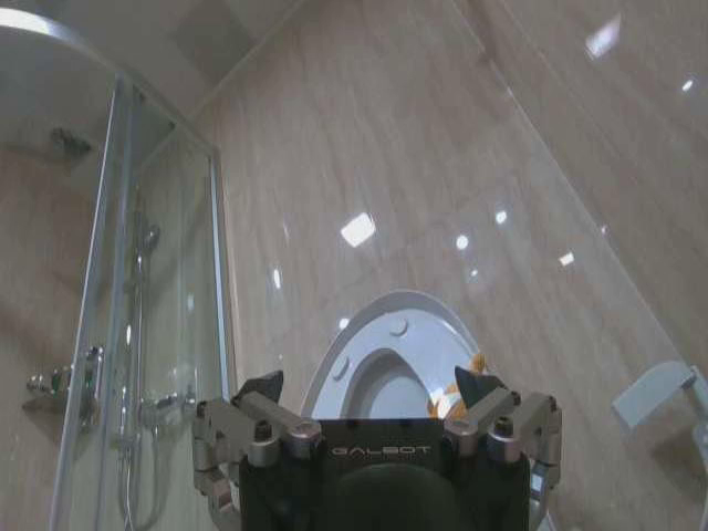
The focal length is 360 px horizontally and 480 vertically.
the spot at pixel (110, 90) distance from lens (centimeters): 131
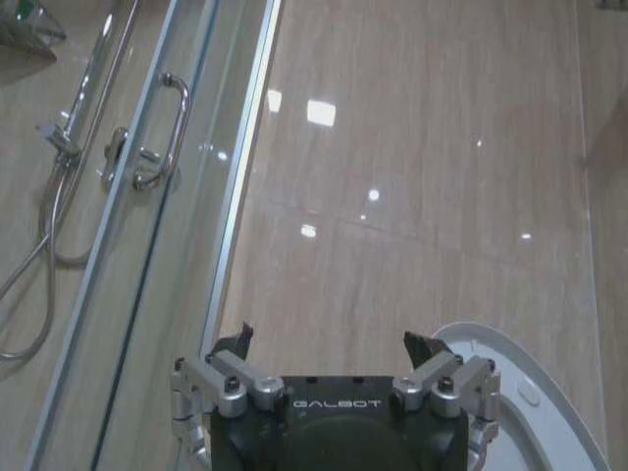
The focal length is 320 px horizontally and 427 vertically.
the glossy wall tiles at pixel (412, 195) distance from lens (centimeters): 97
